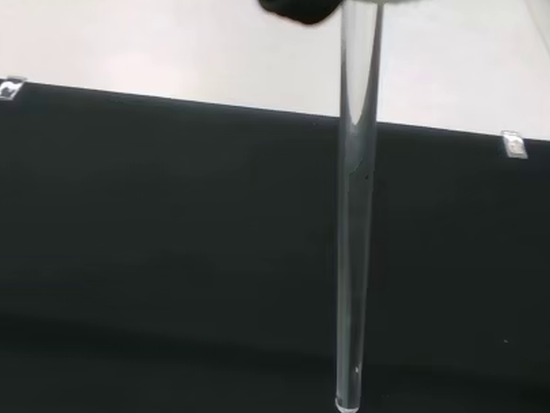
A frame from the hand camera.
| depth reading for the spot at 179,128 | 79 cm. |
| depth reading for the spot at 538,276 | 66 cm. |
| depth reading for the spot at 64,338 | 55 cm. |
